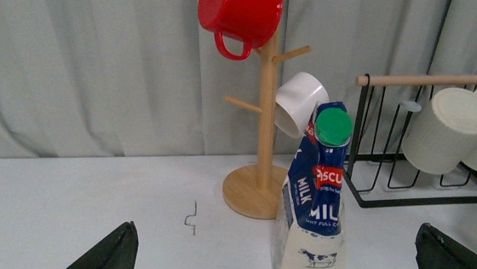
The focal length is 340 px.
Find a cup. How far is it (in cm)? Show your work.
Pixel: (240, 7)
Opposite edges: (198, 2), (276, 28)
Apparent span = √((276 − 198)² + (28 − 2)²) = 82 px
Physical span ≈ 8.8 cm
Depth = focal length × physical span ÷ apparent span = 340 × 8.8 ÷ 82 = 36.5 cm
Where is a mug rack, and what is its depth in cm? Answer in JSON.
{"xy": [393, 183], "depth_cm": 54.3}
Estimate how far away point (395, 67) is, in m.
0.52
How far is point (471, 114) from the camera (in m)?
0.41
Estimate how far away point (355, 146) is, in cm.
53.0
